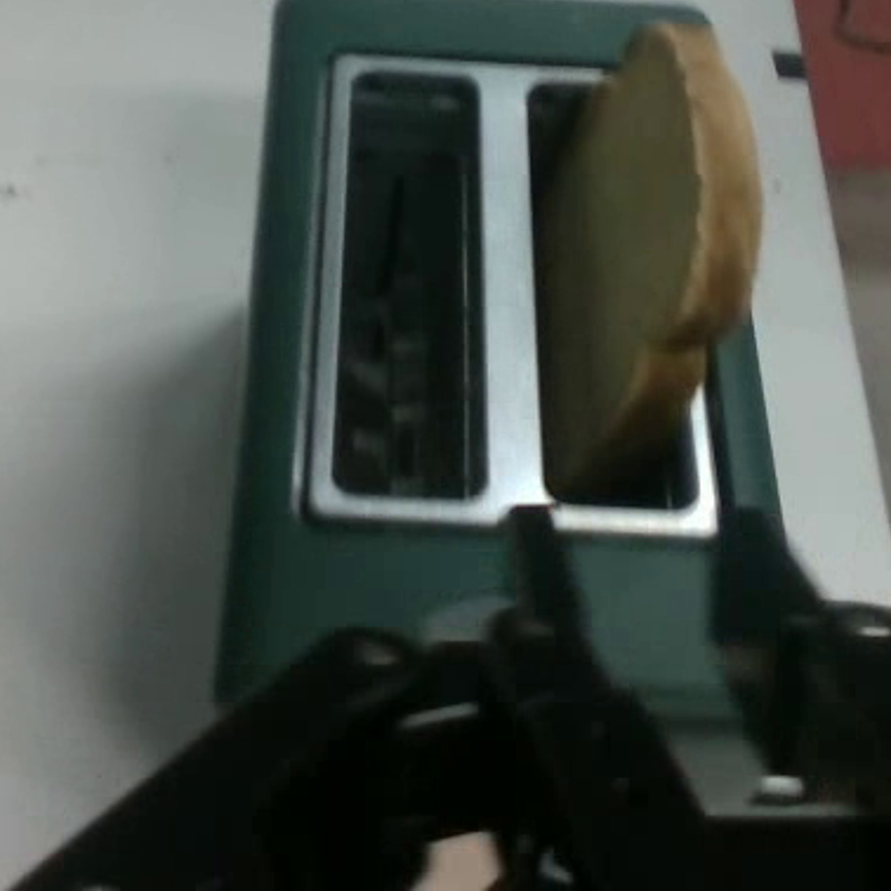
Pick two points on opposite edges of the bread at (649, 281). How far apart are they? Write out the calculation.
True size ≈ 10.9 cm
Endpoints: (649, 27), (649, 472)
Apparent size = 472 - 27 = 445 px
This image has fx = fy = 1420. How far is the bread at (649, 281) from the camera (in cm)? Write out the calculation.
Distance = focal length · true size / apparent size = 1420 · 10.9 / 445 = 34.8 cm
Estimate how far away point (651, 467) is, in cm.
34.5
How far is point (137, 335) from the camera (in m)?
0.518
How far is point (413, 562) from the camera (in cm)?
30.5
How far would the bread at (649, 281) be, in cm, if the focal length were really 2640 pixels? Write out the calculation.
Distance = focal length · true size / apparent size = 2640 · 10.9 / 445 = 64.7 cm
